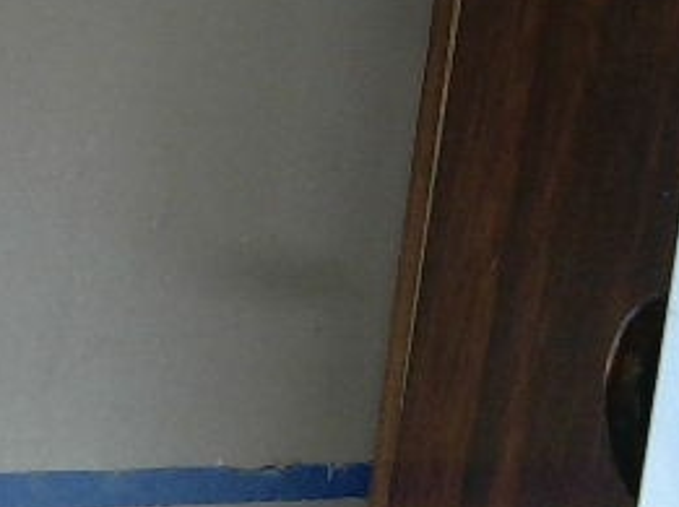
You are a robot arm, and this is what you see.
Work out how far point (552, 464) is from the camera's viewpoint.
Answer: 24.8 cm
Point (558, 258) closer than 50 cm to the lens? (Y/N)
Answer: Y
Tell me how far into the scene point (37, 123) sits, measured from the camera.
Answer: 27.4 cm
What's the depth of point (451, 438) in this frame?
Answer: 28.5 cm
